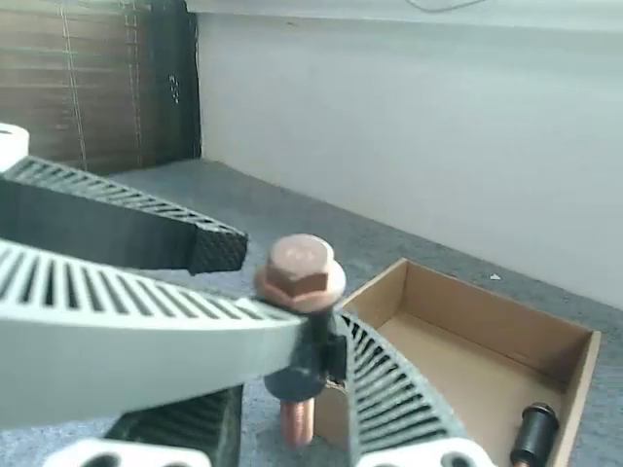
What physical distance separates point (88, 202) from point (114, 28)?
2.148 feet

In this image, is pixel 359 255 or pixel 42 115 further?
pixel 42 115

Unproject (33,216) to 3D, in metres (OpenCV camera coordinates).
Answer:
(-0.073, -0.004, 0.111)

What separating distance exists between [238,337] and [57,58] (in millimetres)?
683

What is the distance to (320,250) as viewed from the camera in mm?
107

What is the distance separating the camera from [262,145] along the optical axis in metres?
0.691

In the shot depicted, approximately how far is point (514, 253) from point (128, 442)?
468 mm

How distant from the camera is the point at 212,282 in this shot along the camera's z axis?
42.6cm

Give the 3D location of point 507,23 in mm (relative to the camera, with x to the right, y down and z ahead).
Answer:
(168, -191, 399)

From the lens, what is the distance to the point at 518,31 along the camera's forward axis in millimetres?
414

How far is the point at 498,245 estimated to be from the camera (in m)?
0.486

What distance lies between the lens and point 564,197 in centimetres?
42.9

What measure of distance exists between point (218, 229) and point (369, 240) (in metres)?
0.415

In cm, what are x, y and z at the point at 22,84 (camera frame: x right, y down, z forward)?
(-40.4, -20.2, 58.9)

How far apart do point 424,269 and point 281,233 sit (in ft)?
0.732

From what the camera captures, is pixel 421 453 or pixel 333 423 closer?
pixel 421 453

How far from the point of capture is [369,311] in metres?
0.344

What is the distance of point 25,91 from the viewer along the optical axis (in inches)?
23.44

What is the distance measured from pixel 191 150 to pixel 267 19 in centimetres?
29.2

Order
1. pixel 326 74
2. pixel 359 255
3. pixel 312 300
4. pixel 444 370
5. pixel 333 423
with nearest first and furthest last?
pixel 312 300 < pixel 333 423 < pixel 444 370 < pixel 359 255 < pixel 326 74

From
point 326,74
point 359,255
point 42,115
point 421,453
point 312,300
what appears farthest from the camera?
point 42,115

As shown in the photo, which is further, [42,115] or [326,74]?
[42,115]

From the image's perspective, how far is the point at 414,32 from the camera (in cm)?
48.0
